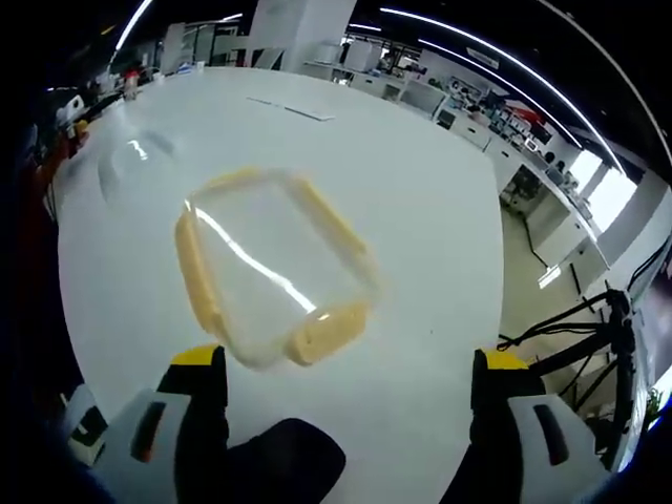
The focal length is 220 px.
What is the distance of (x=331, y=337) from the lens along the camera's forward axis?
160 millimetres

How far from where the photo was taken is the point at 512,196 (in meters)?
2.488

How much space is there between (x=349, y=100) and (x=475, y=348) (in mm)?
832

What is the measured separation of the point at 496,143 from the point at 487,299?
2270 millimetres

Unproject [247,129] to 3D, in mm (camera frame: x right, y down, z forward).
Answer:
(-201, -249, 350)

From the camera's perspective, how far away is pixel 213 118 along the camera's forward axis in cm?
37.0

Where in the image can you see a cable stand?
(604, 326)

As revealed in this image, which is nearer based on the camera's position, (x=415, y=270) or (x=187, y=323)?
(x=187, y=323)

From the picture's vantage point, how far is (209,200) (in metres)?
0.219

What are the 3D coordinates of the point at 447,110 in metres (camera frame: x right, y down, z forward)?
(1.037, -1.536, 1.802)

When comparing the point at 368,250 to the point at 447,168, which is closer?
the point at 368,250

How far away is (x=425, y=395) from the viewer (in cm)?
15.3

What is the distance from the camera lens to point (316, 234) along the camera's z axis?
0.751 ft

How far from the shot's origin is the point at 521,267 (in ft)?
6.051

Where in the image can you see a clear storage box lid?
(275,265)

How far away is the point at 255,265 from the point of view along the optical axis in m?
0.188

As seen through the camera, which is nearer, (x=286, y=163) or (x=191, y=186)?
(x=191, y=186)

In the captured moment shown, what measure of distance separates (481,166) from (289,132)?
2.040ft

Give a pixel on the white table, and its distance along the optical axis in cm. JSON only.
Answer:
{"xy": [420, 200], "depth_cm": 33.1}

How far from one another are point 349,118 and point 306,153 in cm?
27.8
